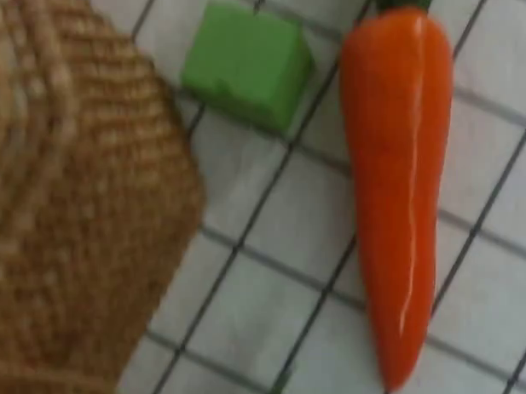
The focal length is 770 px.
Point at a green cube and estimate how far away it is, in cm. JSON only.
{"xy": [250, 58], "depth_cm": 28.2}
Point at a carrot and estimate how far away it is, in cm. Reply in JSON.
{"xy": [398, 54], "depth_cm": 27.7}
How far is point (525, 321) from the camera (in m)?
0.303
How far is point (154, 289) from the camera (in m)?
0.302
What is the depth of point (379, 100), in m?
0.277
